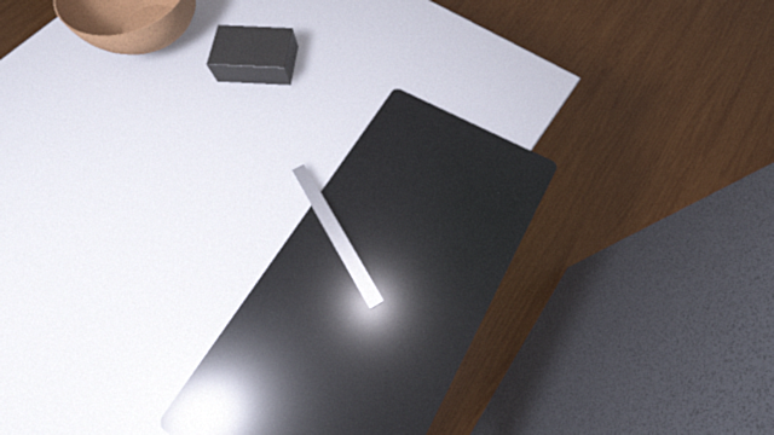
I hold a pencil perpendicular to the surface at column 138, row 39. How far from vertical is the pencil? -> 84 degrees
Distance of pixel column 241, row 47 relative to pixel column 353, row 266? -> 449 millimetres
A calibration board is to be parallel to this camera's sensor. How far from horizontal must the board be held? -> 20 degrees
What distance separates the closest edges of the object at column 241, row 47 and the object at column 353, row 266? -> 176 millimetres
